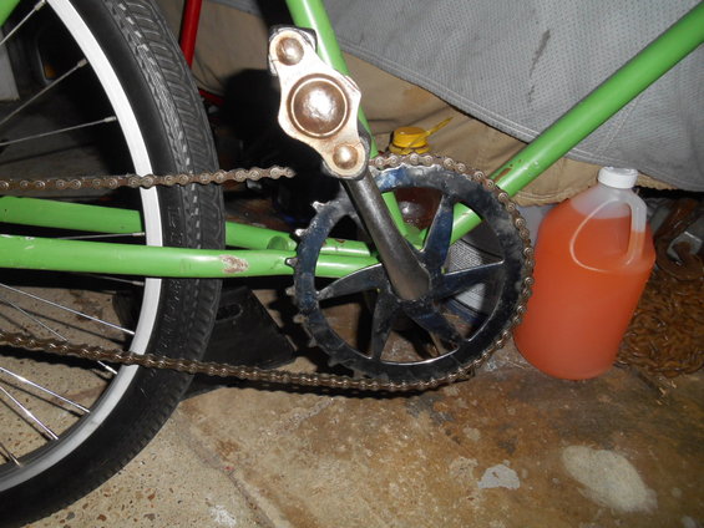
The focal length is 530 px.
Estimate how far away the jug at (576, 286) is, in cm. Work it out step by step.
Endpoints: (614, 168), (565, 379)
True span ≈ 29.9 cm
Apparent span = √((614 − 565)² + (379 − 168)²) = 217 px
Depth = focal length × true span / apparent span = 530 × 29.9 / 217 = 73.0 cm
